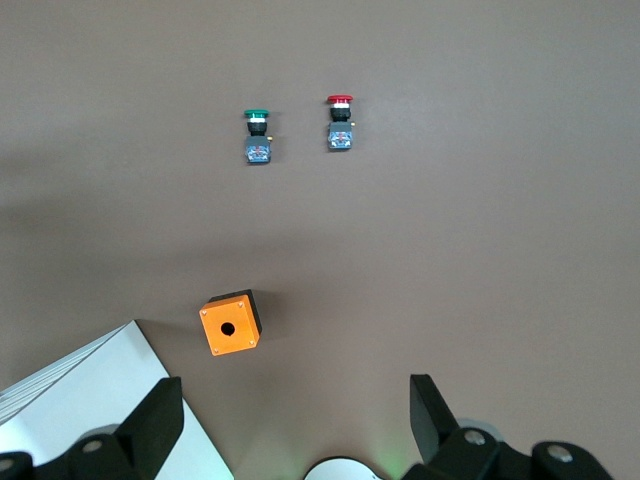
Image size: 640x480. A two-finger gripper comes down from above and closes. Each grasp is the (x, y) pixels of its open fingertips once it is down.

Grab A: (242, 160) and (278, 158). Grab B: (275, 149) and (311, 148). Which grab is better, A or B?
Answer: A

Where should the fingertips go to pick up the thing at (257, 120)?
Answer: [[242, 137], [277, 137]]

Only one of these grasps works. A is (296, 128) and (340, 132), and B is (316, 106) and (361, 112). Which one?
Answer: B

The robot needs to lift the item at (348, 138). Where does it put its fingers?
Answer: [[323, 123], [357, 123]]

